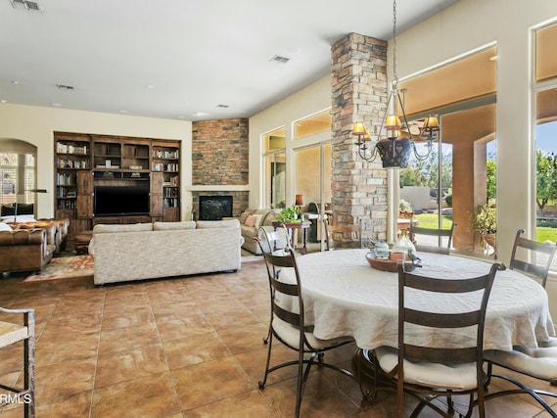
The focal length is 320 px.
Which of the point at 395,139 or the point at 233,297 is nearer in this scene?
the point at 395,139

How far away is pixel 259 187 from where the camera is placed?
28.5ft

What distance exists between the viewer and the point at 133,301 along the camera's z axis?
3876 mm

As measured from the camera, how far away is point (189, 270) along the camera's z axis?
4.85 metres

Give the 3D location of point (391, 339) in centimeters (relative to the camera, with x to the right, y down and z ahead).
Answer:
(56, 65, 162)

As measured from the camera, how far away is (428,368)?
5.04 ft

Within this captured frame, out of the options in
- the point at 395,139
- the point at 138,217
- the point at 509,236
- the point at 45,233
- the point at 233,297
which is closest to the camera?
the point at 395,139

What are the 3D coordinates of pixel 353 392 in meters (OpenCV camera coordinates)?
(0.49, 1.19, 2.12)

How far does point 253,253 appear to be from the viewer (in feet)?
22.2

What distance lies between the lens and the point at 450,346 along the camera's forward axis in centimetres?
157

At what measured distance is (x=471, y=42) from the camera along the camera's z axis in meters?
3.54

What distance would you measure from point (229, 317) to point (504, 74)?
368 centimetres

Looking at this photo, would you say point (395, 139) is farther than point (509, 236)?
No

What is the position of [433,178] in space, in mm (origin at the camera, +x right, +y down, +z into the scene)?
(2036, -400, 4310)

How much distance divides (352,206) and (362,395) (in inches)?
104

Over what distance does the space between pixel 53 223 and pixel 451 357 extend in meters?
6.80

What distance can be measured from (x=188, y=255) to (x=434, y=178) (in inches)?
141

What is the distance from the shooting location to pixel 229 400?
2015 mm

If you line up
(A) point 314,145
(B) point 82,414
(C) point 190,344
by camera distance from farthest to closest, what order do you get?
(A) point 314,145 > (C) point 190,344 > (B) point 82,414

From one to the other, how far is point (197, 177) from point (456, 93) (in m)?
6.92

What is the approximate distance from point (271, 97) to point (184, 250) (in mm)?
4087

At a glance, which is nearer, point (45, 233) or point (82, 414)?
point (82, 414)

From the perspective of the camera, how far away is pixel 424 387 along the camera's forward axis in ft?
5.05
